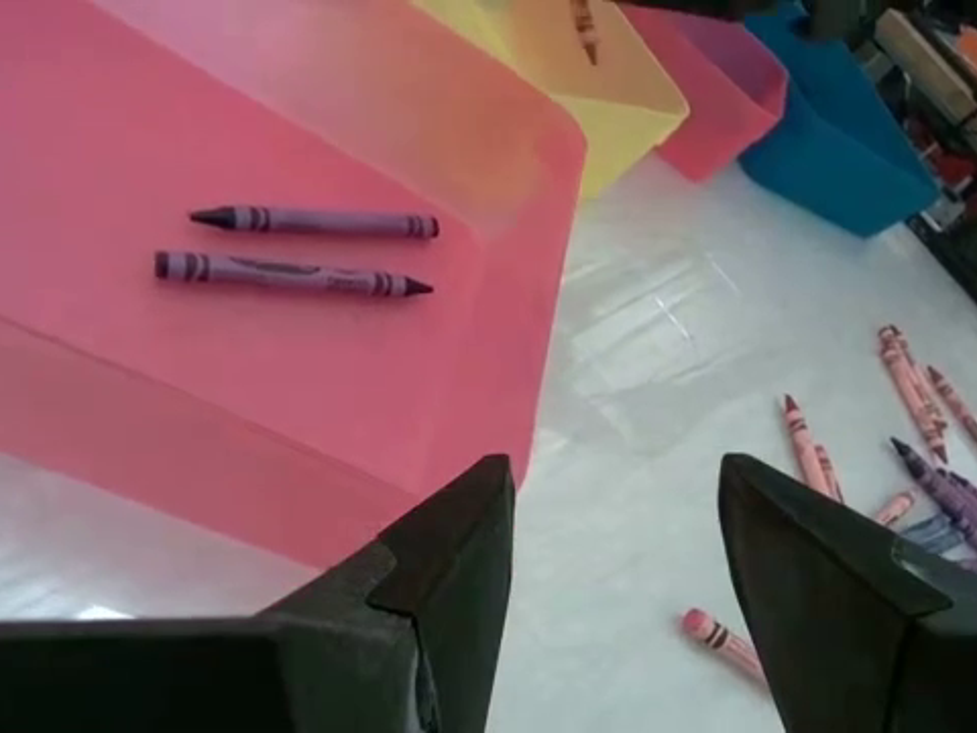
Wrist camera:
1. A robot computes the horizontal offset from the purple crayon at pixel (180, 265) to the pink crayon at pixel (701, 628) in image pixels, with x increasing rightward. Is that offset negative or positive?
positive
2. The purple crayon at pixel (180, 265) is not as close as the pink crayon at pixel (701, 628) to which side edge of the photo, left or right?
right
